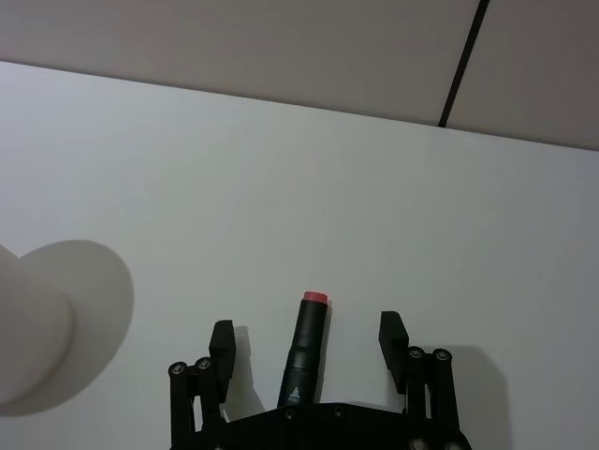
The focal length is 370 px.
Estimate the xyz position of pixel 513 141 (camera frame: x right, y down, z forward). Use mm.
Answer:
(135, -53, 228)

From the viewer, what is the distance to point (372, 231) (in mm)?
216

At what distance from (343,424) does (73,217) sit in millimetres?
213

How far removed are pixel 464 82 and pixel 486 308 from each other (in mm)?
135

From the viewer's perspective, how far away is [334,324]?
198 mm

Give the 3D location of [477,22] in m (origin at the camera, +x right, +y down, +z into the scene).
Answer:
(0.095, -0.106, 0.191)

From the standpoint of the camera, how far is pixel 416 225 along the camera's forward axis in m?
0.215

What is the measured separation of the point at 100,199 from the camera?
241 mm

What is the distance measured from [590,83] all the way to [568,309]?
124mm

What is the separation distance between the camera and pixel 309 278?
0.207 m

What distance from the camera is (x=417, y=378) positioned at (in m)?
0.133

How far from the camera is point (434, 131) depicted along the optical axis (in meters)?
0.237

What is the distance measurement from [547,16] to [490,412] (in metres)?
0.193

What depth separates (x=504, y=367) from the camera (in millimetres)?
182

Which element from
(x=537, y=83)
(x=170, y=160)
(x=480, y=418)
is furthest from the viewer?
(x=170, y=160)

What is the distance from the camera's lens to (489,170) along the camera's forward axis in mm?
224

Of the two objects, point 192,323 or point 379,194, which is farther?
point 379,194

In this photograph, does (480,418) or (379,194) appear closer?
(480,418)

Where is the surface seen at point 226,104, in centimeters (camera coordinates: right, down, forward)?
(-5.1, -8.7, 26.5)

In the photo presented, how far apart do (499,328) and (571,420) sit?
4.7 centimetres

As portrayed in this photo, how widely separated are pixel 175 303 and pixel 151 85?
0.172 m

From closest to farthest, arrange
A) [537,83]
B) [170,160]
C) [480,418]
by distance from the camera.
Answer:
[480,418] → [537,83] → [170,160]

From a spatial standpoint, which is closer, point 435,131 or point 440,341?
point 440,341
